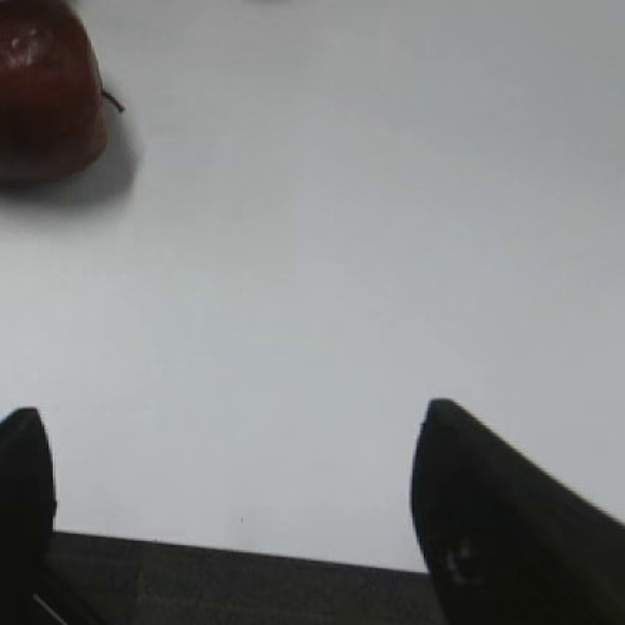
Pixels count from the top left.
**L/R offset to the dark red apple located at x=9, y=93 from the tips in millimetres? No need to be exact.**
83mm to the left

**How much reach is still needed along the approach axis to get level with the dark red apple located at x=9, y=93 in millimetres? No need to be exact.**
about 179mm

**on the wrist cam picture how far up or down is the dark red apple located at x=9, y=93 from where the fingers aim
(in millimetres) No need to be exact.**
40mm up

